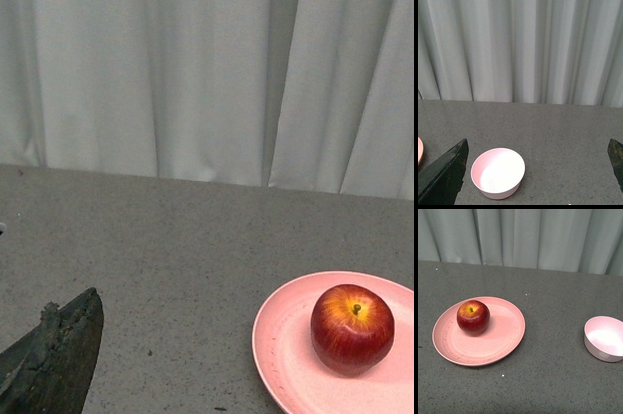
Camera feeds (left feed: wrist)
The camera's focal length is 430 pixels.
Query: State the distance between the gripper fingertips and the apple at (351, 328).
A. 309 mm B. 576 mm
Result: A
